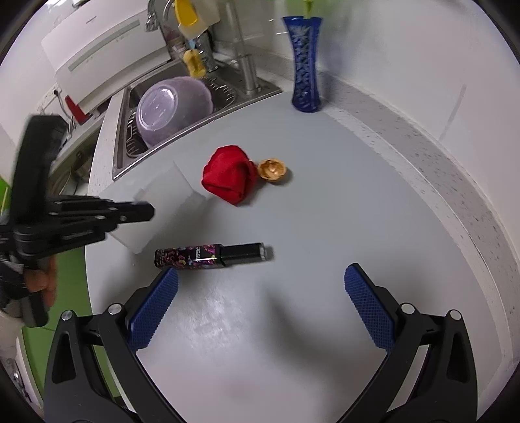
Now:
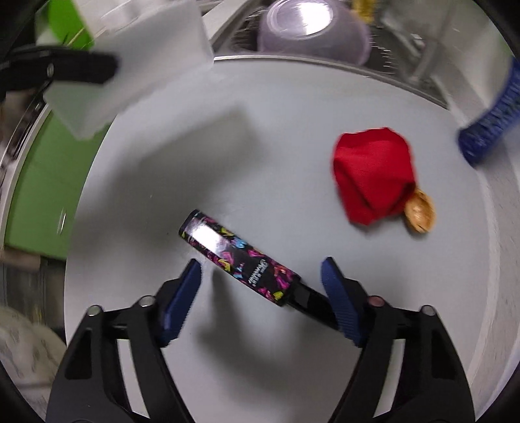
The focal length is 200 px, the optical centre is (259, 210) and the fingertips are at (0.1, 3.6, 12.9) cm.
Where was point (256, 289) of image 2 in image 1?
[202, 263]
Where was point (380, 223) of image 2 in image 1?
[254, 193]
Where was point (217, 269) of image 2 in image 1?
[183, 269]
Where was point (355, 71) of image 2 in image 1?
[207, 121]
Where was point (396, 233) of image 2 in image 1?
[268, 191]
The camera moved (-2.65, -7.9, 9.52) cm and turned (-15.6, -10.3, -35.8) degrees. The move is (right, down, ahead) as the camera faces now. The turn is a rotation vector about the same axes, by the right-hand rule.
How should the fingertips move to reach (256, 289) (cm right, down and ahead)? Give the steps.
Same point in image 1: (202, 263)
Lens distortion: small
With the camera's turn undone = (202, 263) rotated by (15.6, 10.3, 35.8) degrees = (235, 179)
Disparity in y = 179 - 289 = -110 px
Pixels from centre = 179 - 210 = -31 px
Depth = (focal length × move down - pixels from centre × move ahead) / disparity = (200 × (-7.9) - (-31) × 9.52) / (-110) = (-1580 - (-295.12)) / (-110) = -1284.88 / (-110) = 11.7 cm
Right of the camera ≈ -0.2 cm
Down from the camera ≈ 4.8 cm
From the fingertips = (right, down, depth) - fingertips = (-0.2, 4.8, 11.7) - (0.1, 3.6, 12.9) = (-0.3, 1.2, -1.2) cm
Between the fingers? yes
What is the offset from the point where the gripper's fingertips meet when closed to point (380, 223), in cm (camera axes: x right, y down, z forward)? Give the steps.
Same point in image 1: (254, 193)
Lens distortion: noticeable, but triangulation still works here
With the camera's turn undone = (254, 193) rotated by (15.6, 10.3, 35.8) degrees = (318, 150)
Disparity in y = 150 - 223 = -73 px
Pixels from centre = 150 - 210 = -60 px
Depth = (focal length × move down - pixels from centre × move ahead) / disparity = (200 × (-7.9) - (-60) × 9.52) / (-73) = (-1580 - (-571.2)) / (-73) = -1008.8 / (-73) = 13.8 cm
Right of the camera ≈ 9.6 cm
Down from the camera ≈ 1.0 cm
From the fingertips = (right, down, depth) - fingertips = (9.6, 1.0, 13.8) - (0.1, 3.6, 12.9) = (9.5, -2.6, 0.9) cm
Between the fingers? no
